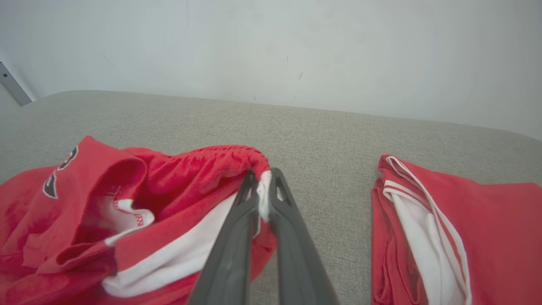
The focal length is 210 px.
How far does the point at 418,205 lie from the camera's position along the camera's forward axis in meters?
0.163

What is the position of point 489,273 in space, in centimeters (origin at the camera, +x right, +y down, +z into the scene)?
(13.8, 7.7, 11.9)

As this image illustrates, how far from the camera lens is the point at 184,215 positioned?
0.304ft

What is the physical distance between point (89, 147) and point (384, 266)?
0.673 ft

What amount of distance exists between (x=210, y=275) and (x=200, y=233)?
0.038 meters

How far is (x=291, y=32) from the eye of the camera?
427 millimetres

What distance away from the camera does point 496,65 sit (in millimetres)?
365

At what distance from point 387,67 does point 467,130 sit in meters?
0.191

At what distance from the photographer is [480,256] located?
0.128m

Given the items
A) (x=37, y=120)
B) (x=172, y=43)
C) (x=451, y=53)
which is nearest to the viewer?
(x=37, y=120)

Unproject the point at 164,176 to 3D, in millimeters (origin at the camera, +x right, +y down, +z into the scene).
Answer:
(-50, 12, 99)

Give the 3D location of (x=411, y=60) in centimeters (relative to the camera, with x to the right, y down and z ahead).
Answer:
(28.4, -18.0, 40.1)

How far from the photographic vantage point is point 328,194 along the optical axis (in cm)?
20.0

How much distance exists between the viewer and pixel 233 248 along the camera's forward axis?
0.062m

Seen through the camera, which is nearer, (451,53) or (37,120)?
(37,120)

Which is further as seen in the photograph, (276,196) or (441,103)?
(441,103)

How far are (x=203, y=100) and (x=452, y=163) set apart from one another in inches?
15.36

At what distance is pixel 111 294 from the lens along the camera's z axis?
0.095 meters

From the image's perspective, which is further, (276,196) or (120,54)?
(120,54)

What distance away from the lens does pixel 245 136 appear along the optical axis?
27.6cm

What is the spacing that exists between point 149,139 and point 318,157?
221 millimetres

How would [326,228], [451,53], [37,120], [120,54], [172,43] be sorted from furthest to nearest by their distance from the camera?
[120,54], [172,43], [451,53], [37,120], [326,228]

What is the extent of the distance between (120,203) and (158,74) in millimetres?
589
